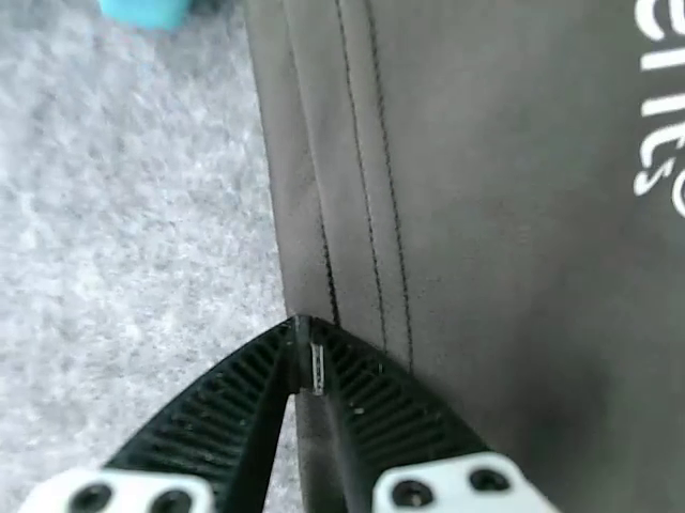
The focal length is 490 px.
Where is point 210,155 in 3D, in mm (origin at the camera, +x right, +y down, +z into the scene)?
(-30, -24, 122)

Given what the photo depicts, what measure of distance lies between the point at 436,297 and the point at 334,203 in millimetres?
34

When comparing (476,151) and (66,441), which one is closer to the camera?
(476,151)

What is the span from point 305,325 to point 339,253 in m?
0.020

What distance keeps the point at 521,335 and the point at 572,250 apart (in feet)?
0.077

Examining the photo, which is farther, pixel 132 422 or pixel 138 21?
pixel 132 422

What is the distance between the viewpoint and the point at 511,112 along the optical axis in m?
0.109

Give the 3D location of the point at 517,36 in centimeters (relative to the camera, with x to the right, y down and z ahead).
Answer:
(4.1, -4.6, 10.6)

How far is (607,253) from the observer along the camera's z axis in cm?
11.4

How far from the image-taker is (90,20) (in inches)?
4.51

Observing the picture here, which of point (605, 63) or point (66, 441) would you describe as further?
point (66, 441)

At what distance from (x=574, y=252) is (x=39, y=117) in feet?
0.439

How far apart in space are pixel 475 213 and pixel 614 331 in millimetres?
45

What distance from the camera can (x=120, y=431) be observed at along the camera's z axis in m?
0.138

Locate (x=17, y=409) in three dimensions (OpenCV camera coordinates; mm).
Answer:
(-88, 45, 137)

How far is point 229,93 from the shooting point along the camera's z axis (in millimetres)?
119

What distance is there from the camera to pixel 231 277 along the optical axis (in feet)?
0.421

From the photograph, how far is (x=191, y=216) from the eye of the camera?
0.411 ft

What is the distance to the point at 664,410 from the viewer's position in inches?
4.78

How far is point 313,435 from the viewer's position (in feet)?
0.417

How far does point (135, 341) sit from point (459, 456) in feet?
0.298
